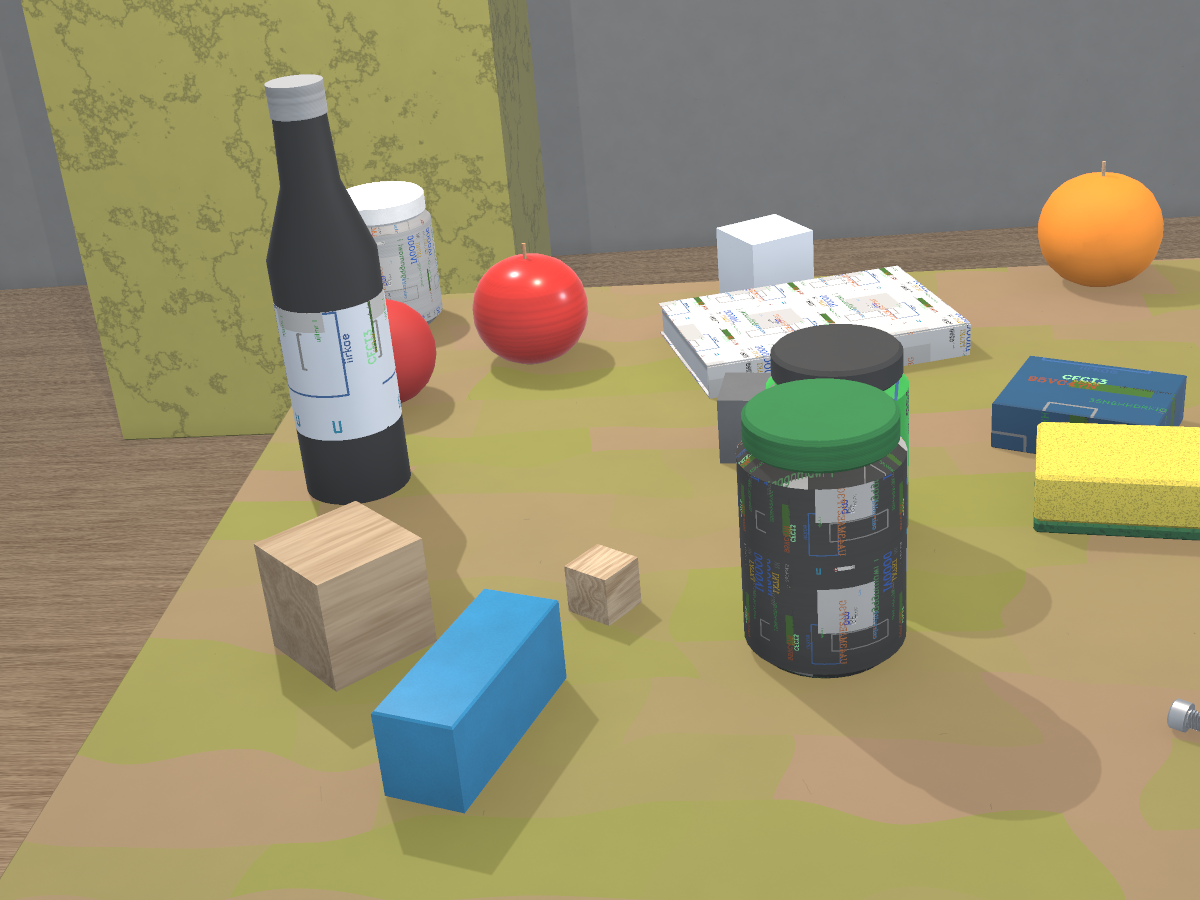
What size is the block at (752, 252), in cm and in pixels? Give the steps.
True size ≈ 6.7 cm
Endpoints: (718, 258), (812, 243)
Size in pixels = √((812 − 718)² + (258 − 243)²) = 95 px
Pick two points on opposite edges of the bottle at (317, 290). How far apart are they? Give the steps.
True size ≈ 5.8 cm
Endpoints: (273, 297), (381, 281)
Size in pixels = √((381 − 273)² + (297 − 281)²) = 109 px
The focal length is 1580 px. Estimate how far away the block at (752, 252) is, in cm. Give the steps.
Depth = focal length × true size / size in pixels = 1580 × 6.7 / 95 = 111.4 cm
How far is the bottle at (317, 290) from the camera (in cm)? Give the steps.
Depth = focal length × true size / size in pixels = 1580 × 5.8 / 109 = 84.1 cm
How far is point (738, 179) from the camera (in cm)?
388.3
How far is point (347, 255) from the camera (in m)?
0.829
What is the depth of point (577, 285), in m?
1.026
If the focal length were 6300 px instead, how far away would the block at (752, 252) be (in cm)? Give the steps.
Depth = focal length × true size / size in pixels = 6300 × 6.7 / 95 = 444.3 cm
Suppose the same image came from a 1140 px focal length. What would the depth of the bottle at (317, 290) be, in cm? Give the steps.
Depth = focal length × true size / size in pixels = 1140 × 5.8 / 109 = 60.7 cm
